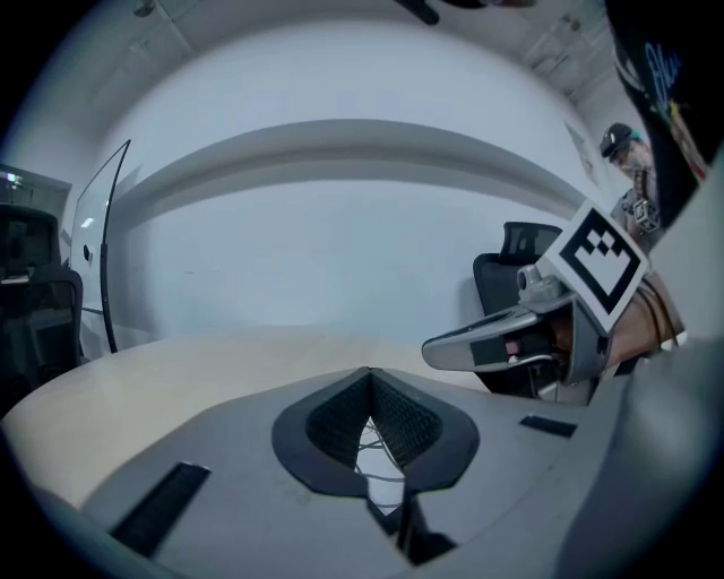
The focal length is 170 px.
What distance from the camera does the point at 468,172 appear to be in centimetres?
65.4

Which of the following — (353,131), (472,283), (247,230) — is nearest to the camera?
(353,131)

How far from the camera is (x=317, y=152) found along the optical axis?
0.61m

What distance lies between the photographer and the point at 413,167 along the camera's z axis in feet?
2.10

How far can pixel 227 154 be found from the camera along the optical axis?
0.51 m

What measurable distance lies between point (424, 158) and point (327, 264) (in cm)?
64.2

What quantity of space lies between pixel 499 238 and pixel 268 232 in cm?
104.2

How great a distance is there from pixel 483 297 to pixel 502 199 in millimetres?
557

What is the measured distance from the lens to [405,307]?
2.215 feet

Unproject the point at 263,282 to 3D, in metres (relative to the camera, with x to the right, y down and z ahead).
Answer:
(-0.416, -0.023, 0.639)

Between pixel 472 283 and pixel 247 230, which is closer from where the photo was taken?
pixel 247 230

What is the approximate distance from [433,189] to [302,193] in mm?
555

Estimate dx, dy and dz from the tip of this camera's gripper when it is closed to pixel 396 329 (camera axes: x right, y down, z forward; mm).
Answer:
(121, 117, 568)

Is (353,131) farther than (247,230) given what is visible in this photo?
No

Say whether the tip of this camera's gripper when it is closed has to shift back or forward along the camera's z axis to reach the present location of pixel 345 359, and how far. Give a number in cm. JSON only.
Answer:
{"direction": "forward", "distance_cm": 27.8}

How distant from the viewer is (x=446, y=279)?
67.8 cm

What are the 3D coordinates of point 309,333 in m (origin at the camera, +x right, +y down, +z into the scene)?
(-0.191, 0.156, 0.561)

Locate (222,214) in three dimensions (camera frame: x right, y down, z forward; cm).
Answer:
(-64.6, -33.4, 60.7)

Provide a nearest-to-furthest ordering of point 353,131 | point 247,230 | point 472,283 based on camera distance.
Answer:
point 353,131 → point 247,230 → point 472,283

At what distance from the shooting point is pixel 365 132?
0.53 m

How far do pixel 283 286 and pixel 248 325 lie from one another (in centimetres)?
24.2

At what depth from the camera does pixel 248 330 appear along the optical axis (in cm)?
57.9

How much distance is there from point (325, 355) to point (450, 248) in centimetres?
63.3

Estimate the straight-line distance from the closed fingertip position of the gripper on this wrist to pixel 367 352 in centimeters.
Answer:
33.2

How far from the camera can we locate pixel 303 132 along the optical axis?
0.50m

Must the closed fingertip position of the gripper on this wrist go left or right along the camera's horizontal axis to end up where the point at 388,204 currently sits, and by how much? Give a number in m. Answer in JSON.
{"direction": "right", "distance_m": 0.088}
